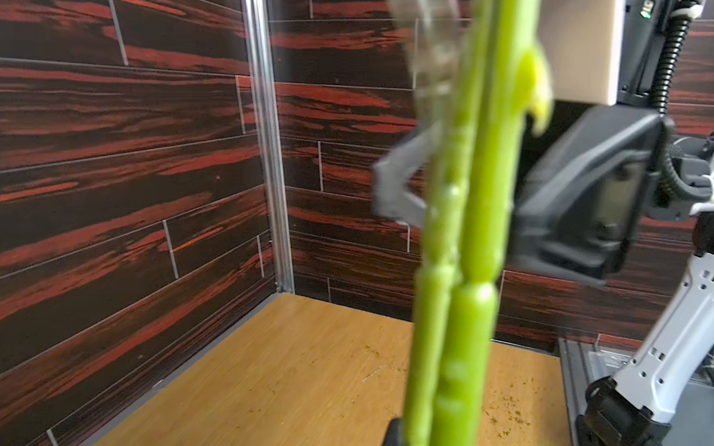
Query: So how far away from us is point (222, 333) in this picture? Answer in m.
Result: 0.775 meters
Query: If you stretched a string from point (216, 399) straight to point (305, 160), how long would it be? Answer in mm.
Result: 479 millimeters
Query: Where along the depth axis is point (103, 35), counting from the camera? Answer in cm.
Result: 52.2 centimeters
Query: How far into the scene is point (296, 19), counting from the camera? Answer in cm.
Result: 71.1 centimeters
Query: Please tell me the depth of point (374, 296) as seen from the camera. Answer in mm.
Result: 835 millimeters
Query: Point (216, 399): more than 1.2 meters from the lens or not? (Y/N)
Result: N
